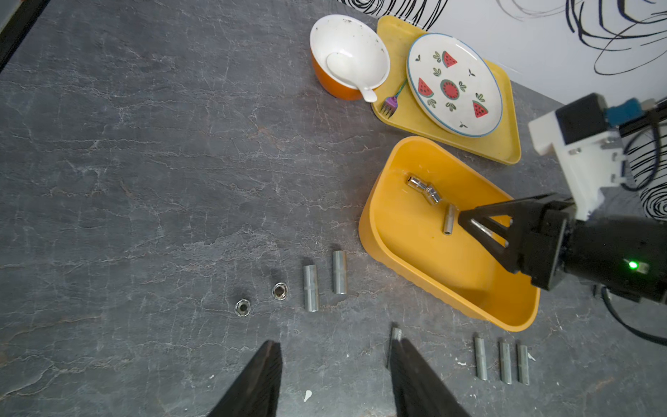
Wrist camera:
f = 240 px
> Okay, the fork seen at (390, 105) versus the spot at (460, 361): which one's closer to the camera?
the spot at (460, 361)
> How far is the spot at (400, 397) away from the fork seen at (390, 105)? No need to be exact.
39 cm
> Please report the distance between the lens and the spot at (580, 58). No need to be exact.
51 cm
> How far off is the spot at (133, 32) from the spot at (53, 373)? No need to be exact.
36 cm
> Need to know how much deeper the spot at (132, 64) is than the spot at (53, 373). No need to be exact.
10 cm
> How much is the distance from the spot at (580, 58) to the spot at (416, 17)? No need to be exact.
36 cm
